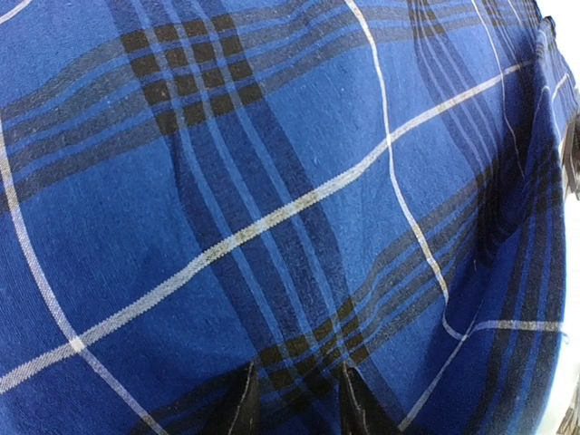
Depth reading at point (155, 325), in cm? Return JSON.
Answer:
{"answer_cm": 7.2}
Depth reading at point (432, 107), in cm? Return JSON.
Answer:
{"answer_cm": 11.6}
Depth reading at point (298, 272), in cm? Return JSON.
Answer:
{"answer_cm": 8.8}
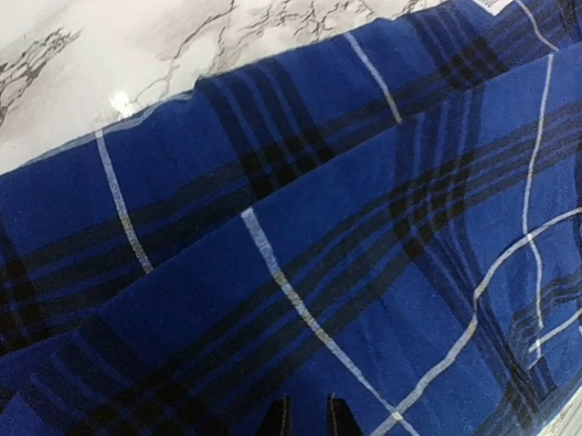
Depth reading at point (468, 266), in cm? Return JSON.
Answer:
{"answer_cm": 15.2}
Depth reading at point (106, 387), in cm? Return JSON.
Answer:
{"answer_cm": 10.2}
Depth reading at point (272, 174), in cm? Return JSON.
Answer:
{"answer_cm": 12.8}
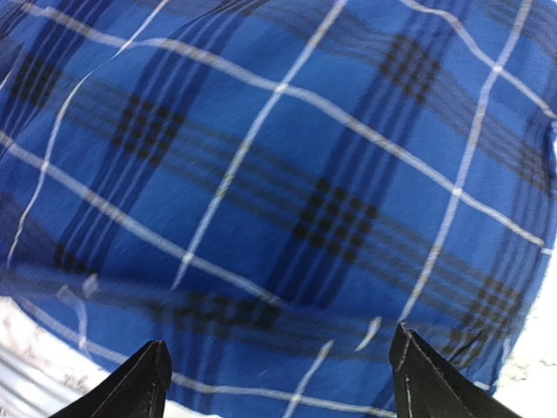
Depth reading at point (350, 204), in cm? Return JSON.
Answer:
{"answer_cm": 16.0}
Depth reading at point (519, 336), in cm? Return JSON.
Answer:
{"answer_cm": 15.4}
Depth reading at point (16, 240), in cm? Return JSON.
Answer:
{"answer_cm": 16.3}
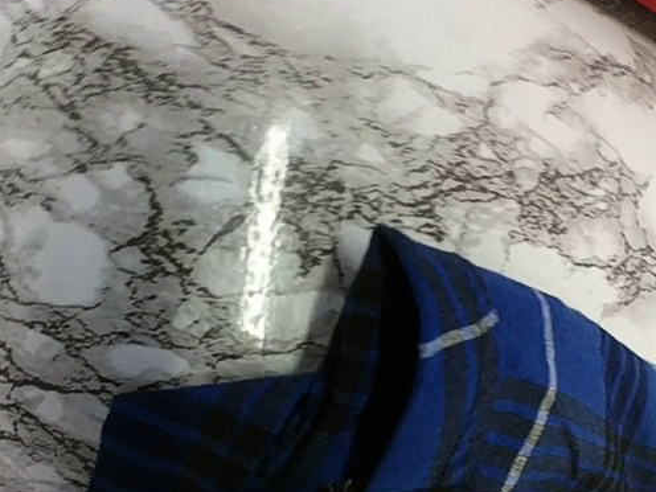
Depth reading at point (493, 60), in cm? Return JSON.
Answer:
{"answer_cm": 14.1}
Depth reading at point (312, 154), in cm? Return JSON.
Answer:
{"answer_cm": 12.0}
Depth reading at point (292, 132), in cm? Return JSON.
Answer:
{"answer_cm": 11.9}
